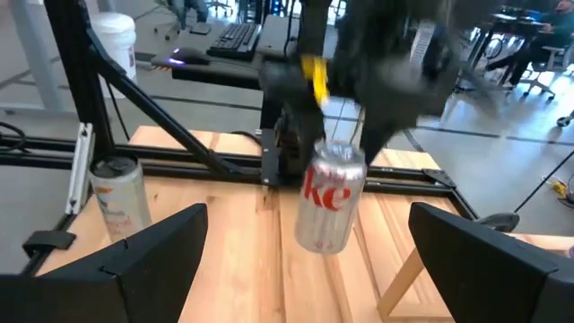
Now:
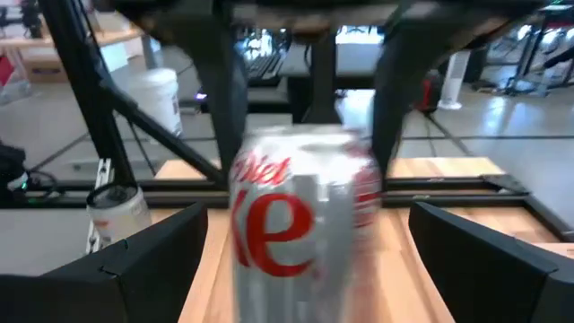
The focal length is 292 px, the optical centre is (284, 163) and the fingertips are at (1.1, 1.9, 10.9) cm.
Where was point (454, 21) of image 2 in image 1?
[423, 95]
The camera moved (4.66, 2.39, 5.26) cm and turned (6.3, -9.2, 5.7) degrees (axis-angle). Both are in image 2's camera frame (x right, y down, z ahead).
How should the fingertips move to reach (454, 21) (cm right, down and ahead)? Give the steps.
Match in image 1: (423, 95)
Lens distortion: small
With the camera's turn undone = (423, 95) rotated by (-6.3, 9.2, -5.7) degrees = (475, 107)
Disparity in y = 107 - 21 = 86 px
Pixels from centre = 107 - 163 = -56 px
Depth = (focal length · move down - pixels from centre · move ahead) / disparity = (292 · 2.39 - (-56) · 5.26) / 86 = (697.88 - (-294.56)) / 86 = 992.44 / 86 = 11.5 cm
Right of the camera ≈ 6.8 cm
Down from the camera ≈ -5.7 cm
Offset = (right, down, depth) - fingertips = (6.8, -5.7, 11.5) - (1.1, 1.9, 10.9) = (5.7, -7.6, 0.6) cm
Between the fingers? no
